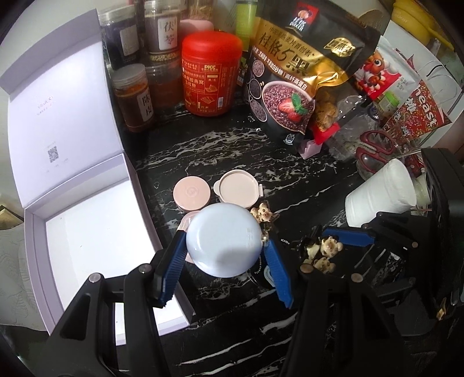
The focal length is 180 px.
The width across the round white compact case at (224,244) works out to 47 mm.
